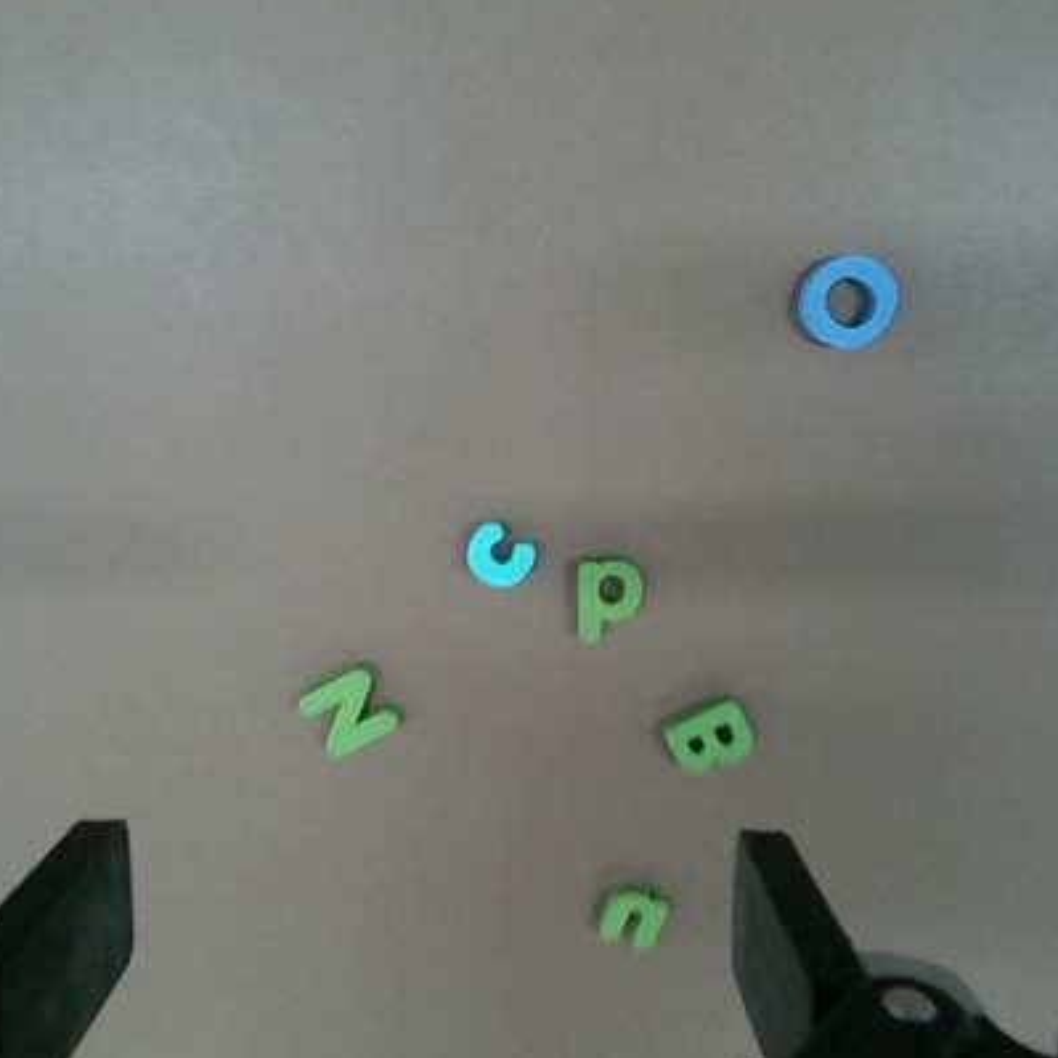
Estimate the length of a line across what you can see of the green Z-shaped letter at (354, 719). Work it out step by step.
True size ~ 3.1 cm
Edge pixels: (328, 679), (370, 743)
Apparent size = sqrt((370 - 328)**2 + (743 - 679)**2) = 77 px
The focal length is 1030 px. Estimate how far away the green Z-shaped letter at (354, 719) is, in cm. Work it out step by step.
Distance from the camera = focal length * true size / apparent size = 1030 * 3.1 / 77 = 41.5 cm
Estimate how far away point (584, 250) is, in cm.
37.4
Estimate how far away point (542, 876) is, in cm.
43.5
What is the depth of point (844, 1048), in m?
0.10
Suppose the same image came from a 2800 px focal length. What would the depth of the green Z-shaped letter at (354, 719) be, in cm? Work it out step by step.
Distance from the camera = focal length * true size / apparent size = 2800 * 3.1 / 77 = 112.7 cm
